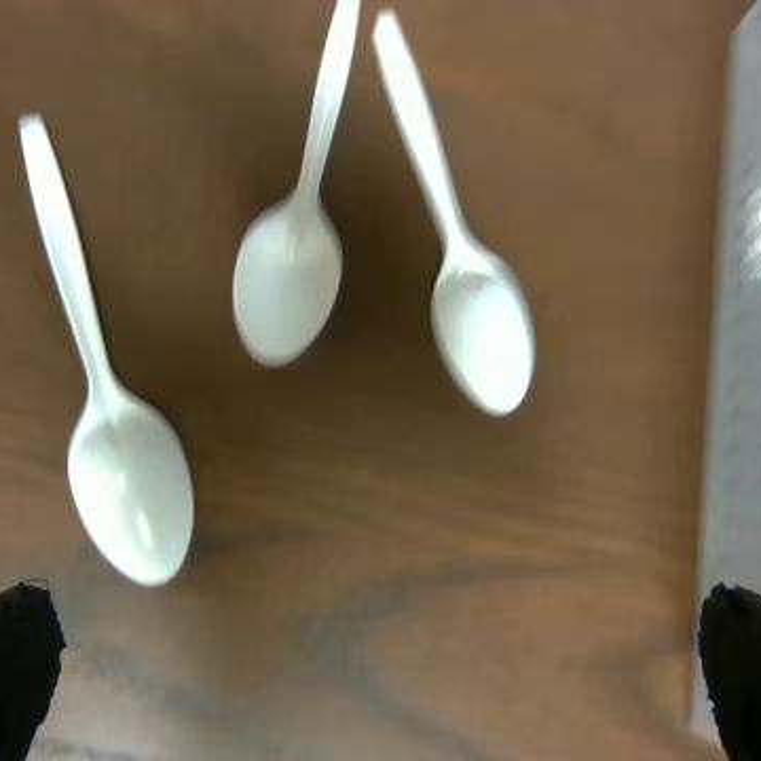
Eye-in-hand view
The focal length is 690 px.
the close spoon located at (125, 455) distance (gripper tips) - 155 mm
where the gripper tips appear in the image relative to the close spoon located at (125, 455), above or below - below
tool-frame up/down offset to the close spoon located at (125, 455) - 49 mm down
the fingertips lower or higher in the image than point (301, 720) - higher
